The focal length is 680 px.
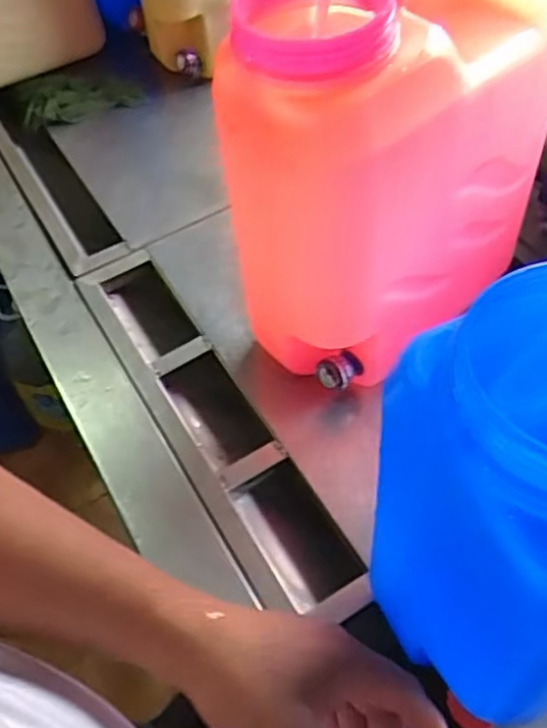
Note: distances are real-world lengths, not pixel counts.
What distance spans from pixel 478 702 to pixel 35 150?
1.040m

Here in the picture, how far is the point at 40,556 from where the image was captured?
1.086 feet

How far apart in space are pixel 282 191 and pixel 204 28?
2.198ft

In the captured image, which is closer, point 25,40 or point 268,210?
point 268,210

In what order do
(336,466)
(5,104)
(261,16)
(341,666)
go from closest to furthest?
(341,666) < (261,16) < (336,466) < (5,104)

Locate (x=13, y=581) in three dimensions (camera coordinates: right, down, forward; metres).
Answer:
(-0.124, 0.104, 0.330)

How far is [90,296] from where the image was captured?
2.915 feet

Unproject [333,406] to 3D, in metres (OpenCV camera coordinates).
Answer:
(0.068, 0.048, 0.782)

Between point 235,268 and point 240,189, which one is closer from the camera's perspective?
point 240,189

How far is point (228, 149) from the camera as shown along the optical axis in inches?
22.06

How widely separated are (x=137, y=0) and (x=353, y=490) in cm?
95.3

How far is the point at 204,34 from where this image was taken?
3.568 feet

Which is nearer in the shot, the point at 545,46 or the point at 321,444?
the point at 545,46

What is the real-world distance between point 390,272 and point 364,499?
237 millimetres

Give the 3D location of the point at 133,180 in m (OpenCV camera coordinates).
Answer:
(-0.227, -0.298, 1.102)

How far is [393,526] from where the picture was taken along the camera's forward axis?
0.444 m

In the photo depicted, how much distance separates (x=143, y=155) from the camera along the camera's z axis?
109.0 cm

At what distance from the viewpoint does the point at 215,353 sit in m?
0.809

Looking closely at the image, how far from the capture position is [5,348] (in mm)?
1203

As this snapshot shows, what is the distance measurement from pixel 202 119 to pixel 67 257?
32.2cm

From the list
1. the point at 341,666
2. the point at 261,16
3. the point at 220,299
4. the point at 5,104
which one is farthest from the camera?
the point at 5,104

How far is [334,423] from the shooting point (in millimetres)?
768

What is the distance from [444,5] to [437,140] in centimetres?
12.4
